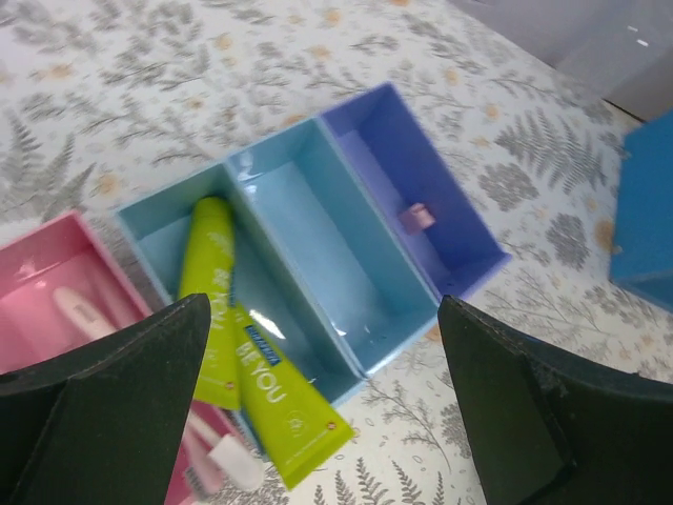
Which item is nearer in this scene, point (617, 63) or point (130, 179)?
point (130, 179)

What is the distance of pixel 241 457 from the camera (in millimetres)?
203

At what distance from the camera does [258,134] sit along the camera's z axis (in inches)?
13.85

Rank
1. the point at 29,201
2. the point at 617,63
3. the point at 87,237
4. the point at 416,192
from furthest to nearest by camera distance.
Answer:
1. the point at 617,63
2. the point at 416,192
3. the point at 29,201
4. the point at 87,237

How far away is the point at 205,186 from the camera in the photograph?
27.9 cm

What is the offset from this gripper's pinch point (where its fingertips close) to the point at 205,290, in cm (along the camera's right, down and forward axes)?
(-6.9, 0.2, 8.9)

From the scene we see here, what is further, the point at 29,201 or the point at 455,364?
the point at 29,201

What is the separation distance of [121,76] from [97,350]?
1.012 feet

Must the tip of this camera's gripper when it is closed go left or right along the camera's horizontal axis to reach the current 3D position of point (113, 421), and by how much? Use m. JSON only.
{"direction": "left", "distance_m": 0.043}

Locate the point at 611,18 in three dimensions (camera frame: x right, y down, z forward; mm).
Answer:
(298, -250, 429)

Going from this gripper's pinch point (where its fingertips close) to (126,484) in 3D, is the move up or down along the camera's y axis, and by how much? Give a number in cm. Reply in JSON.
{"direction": "down", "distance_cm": 3.2}

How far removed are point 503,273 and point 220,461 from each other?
0.311 meters

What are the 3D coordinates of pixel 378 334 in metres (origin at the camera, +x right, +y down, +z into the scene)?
(0.040, 0.062, 0.331)

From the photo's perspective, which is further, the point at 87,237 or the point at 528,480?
the point at 87,237

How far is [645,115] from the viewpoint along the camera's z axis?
538 millimetres

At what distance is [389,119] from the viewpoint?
339 mm

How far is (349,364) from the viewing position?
0.837ft

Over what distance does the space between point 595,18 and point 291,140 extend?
1.281 feet

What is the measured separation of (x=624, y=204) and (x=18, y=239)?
56.1 cm

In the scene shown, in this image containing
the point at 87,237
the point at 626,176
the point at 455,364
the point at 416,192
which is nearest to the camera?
the point at 455,364

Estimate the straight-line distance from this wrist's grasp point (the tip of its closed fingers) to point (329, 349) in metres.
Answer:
0.131

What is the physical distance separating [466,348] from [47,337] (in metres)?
0.268

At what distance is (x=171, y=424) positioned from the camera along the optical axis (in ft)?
0.378

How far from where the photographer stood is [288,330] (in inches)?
12.41

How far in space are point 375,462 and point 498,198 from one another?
0.278 m

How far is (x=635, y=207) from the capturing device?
0.449m

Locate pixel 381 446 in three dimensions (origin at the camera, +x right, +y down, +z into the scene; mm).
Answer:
(42, 151, 325)
